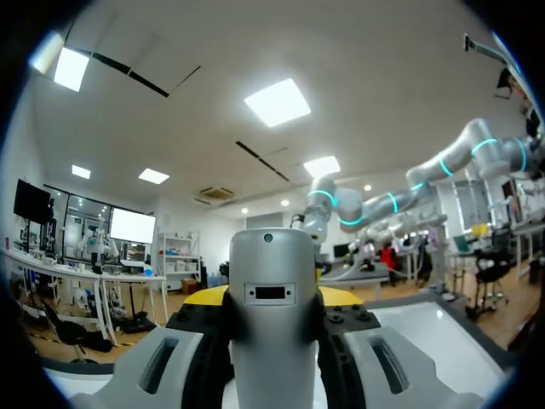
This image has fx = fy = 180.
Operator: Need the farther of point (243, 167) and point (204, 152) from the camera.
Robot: point (243, 167)
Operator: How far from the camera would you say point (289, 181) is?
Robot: 4.08 m
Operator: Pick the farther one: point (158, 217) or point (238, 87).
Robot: point (158, 217)
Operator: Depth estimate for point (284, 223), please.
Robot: 5.54 m
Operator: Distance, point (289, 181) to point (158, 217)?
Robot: 3.60 m
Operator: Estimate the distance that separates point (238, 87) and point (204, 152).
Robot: 1.40 m
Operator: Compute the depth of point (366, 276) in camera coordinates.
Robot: 1.44 m
